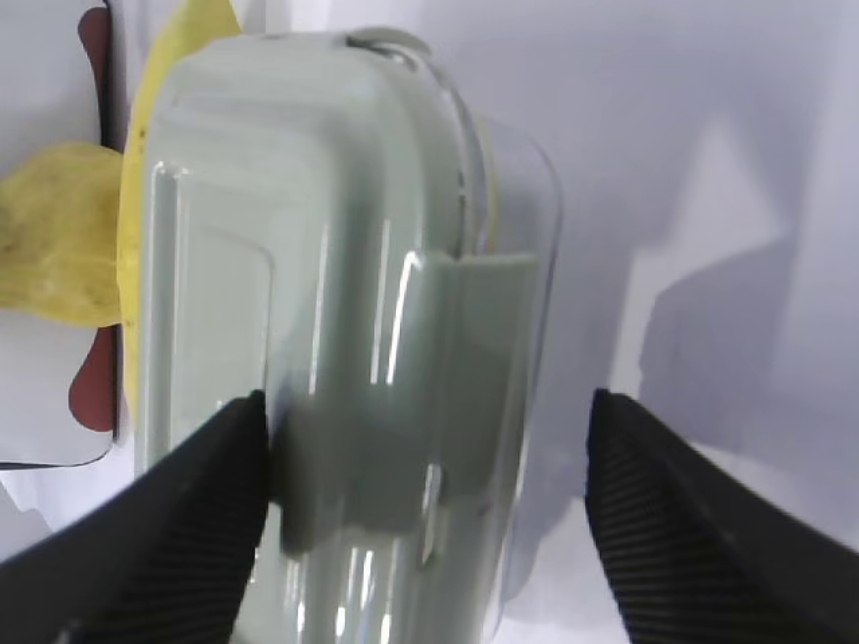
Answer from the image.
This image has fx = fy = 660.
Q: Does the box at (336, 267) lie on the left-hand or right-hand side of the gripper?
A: left
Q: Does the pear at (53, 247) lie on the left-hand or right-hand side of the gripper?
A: left
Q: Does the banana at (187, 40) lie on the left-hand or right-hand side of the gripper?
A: left
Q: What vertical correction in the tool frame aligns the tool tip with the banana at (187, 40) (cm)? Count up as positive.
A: 6.1
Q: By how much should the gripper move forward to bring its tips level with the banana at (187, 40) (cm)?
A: 12.1
